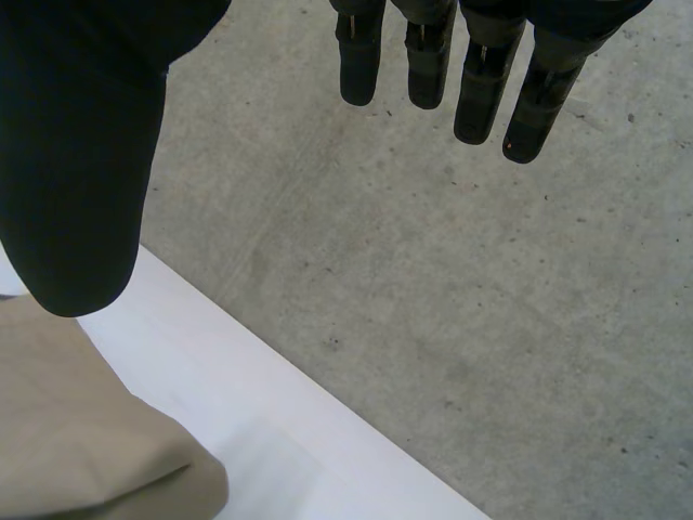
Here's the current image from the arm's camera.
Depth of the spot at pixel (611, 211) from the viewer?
591 millimetres
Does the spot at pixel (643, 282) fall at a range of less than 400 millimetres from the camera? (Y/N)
N
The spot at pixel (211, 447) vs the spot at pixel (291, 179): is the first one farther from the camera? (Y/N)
N
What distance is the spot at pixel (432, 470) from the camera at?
673 millimetres
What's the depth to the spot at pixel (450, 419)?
662 millimetres
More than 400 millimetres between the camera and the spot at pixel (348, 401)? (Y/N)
Y
